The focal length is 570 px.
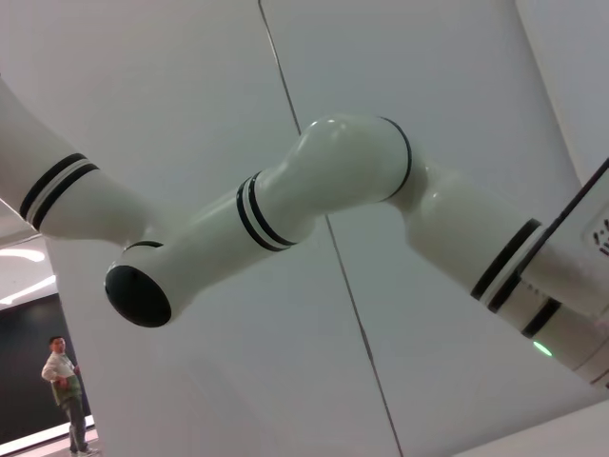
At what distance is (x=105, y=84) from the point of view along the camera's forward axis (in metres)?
0.805

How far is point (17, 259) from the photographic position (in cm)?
403.4

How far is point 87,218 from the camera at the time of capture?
0.452 meters

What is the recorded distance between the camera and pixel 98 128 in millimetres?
804

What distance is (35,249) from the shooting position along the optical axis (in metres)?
4.035

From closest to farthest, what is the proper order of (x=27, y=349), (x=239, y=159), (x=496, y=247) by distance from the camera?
(x=496, y=247), (x=239, y=159), (x=27, y=349)

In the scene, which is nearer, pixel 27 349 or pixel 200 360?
pixel 200 360

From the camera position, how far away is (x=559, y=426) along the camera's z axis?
783 millimetres

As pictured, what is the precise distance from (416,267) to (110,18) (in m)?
0.551

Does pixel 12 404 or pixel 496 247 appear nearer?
pixel 496 247

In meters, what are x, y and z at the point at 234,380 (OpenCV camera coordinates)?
(-0.108, 0.213, 0.816)

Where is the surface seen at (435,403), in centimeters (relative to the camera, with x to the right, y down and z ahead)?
(17.7, 24.7, 82.6)

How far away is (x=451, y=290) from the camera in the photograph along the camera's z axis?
829 mm

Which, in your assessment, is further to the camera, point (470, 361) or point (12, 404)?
point (12, 404)

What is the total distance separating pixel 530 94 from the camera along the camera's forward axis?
826 mm

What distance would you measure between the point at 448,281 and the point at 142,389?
1.503 feet

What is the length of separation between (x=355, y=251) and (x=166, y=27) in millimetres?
410

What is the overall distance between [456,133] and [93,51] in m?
0.520

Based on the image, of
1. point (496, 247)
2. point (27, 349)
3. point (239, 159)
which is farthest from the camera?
point (27, 349)

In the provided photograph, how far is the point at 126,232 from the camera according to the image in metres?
0.457

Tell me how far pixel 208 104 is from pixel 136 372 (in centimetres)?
38.9

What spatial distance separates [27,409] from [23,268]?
1.051 meters

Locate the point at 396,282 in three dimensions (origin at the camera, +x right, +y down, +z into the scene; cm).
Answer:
(12.3, 7.5, 82.7)
